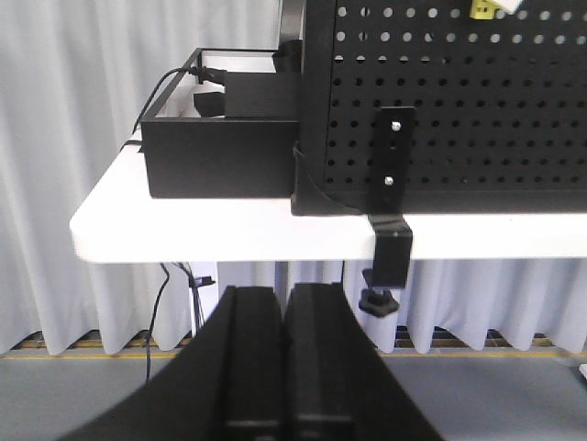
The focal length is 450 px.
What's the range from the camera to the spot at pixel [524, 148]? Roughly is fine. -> 0.37 m
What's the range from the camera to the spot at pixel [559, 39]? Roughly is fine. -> 0.33 m
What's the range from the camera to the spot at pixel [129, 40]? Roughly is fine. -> 1.00 m
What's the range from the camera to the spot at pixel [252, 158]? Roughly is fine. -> 0.40 m
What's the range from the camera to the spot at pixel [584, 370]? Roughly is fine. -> 1.36 m
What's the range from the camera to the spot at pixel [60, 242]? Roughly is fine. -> 1.23 m
